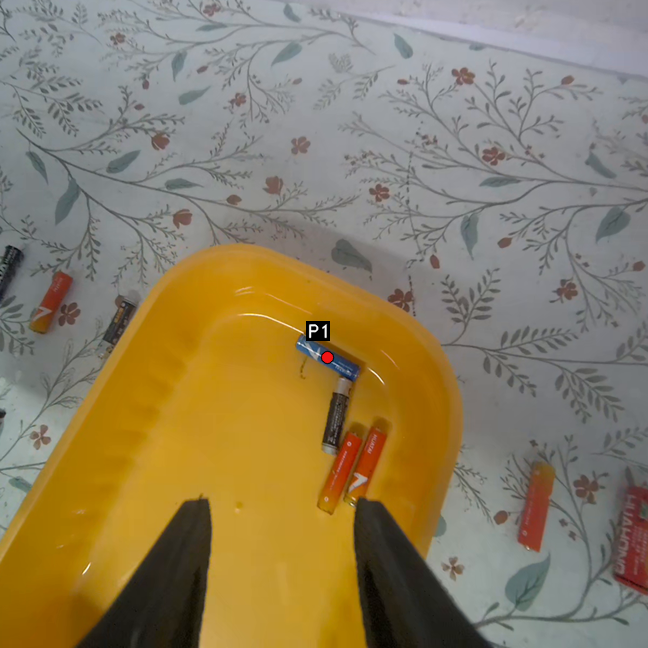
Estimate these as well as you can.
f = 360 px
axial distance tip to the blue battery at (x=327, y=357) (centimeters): 13.4
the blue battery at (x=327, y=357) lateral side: right
